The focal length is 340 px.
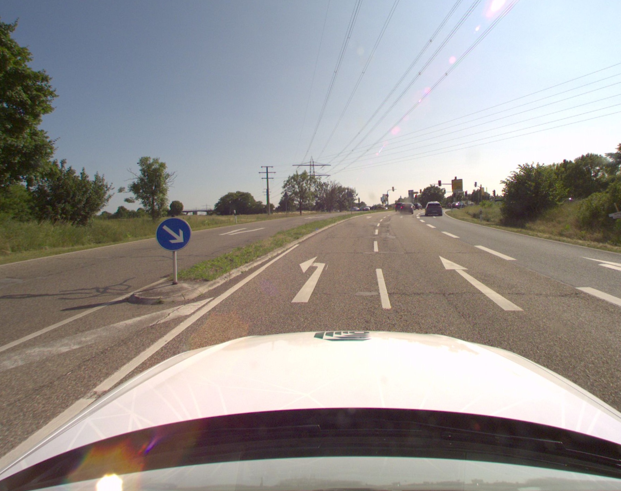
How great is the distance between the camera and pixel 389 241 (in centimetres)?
1359

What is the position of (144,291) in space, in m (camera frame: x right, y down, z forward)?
(-2.80, 0.74, 6.19)

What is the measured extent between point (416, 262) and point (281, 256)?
3977 mm

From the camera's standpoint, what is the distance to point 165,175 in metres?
25.7

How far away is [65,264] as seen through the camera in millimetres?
10270

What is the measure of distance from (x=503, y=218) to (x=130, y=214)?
26891mm

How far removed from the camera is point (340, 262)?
350 inches

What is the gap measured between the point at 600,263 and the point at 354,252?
20.8 ft

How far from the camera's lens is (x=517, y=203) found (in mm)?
22069

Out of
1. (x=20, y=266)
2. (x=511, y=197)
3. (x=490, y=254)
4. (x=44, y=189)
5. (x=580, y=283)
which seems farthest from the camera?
(x=511, y=197)

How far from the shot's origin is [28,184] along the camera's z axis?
1566 cm

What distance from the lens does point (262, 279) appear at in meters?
7.20

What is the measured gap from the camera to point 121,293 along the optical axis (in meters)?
6.46

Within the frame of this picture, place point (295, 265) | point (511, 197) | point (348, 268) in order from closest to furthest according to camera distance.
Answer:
point (348, 268), point (295, 265), point (511, 197)

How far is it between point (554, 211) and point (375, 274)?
58.2 ft

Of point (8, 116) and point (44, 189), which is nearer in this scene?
point (8, 116)

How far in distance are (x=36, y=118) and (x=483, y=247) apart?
18.1 meters

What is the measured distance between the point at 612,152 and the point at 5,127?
209 ft

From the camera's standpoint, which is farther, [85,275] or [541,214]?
[541,214]

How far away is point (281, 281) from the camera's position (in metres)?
7.09

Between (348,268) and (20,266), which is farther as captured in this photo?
(20,266)

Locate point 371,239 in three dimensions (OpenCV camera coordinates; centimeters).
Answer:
(275, -29, 1461)

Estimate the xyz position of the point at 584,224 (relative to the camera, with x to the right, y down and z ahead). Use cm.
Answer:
(1335, -97, 1534)
